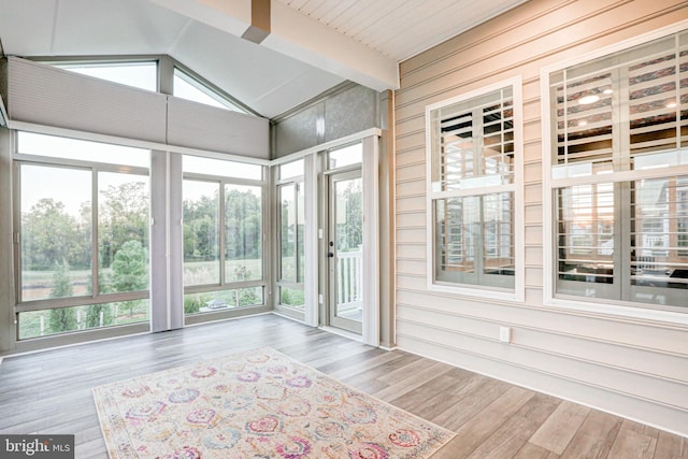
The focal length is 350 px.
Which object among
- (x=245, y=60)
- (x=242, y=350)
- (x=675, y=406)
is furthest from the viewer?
(x=245, y=60)

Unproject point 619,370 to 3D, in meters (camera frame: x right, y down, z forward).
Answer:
(1.92, 0.98, 2.40)

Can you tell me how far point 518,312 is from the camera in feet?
9.55

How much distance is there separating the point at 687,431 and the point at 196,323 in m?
5.06

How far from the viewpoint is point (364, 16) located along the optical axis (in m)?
3.07

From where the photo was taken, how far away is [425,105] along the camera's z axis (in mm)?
3629

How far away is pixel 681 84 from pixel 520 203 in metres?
1.19

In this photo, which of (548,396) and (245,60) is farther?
(245,60)

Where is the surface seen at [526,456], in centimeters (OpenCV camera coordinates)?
(105, 130, 199)

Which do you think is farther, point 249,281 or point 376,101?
point 249,281

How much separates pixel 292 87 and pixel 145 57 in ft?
6.45

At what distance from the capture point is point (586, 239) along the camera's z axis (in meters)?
2.59

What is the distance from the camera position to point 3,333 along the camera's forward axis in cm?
363

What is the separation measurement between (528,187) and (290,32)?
2.39 metres

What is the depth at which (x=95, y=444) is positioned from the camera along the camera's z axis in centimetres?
209

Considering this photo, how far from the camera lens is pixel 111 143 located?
4.24m

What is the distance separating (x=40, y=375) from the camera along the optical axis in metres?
3.16

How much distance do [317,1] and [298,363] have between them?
326 centimetres

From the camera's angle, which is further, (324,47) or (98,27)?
(98,27)

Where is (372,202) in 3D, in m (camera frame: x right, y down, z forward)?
(0.33, -0.31, 4.00)

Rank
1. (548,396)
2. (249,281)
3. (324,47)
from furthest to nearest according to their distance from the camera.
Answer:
(249,281), (324,47), (548,396)

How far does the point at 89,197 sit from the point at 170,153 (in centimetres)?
109

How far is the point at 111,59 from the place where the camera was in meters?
4.34
